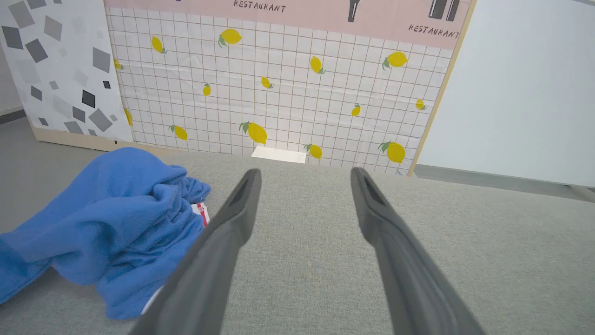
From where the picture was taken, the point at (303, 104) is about 83 cm away.
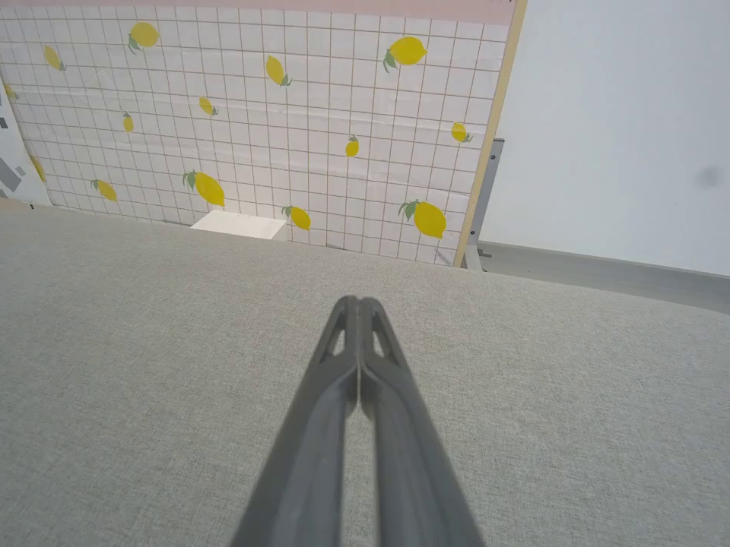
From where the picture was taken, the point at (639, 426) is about 26 cm away.
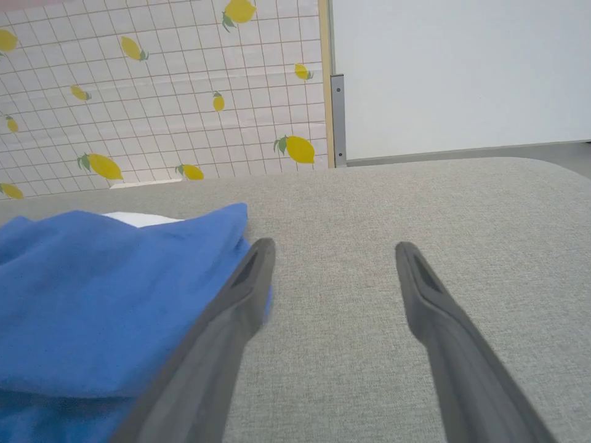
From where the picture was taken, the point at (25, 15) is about 67 cm away.
